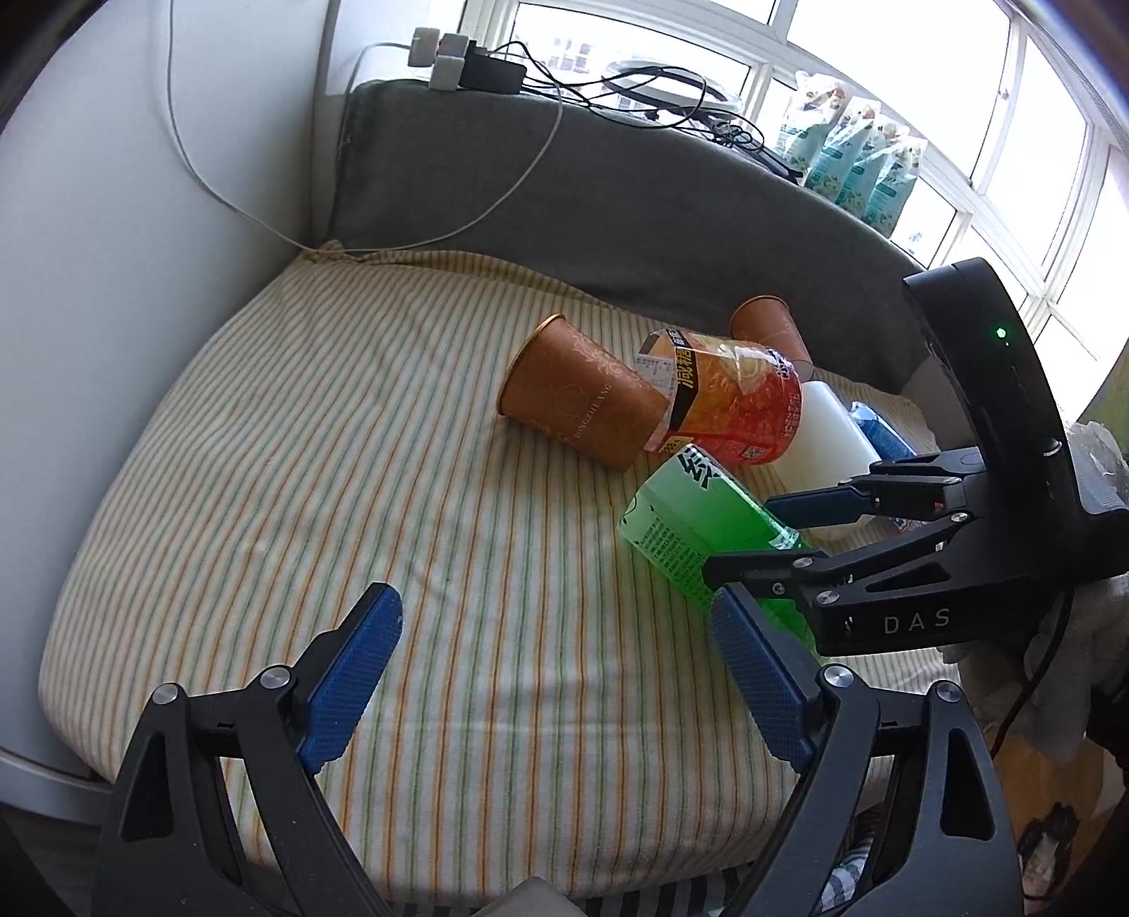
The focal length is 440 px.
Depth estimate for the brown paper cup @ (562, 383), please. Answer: 8.9 in.
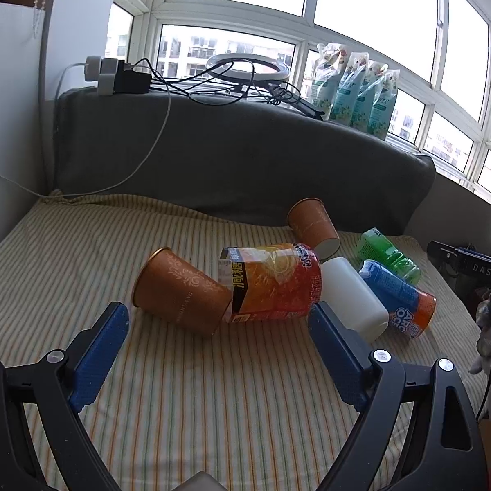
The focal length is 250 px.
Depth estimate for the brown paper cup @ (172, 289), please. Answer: 8.6 in.
